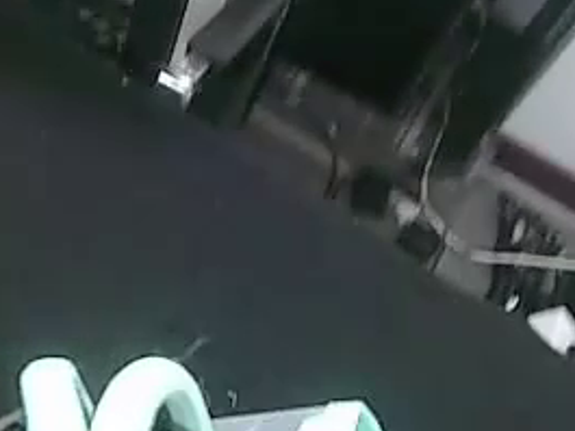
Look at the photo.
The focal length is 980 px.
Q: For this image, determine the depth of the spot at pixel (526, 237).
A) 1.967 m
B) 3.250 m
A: A)
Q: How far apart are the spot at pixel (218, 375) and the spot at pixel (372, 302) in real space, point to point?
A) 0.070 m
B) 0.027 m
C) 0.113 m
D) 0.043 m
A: C)
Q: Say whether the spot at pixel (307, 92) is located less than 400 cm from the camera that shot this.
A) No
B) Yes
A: B)
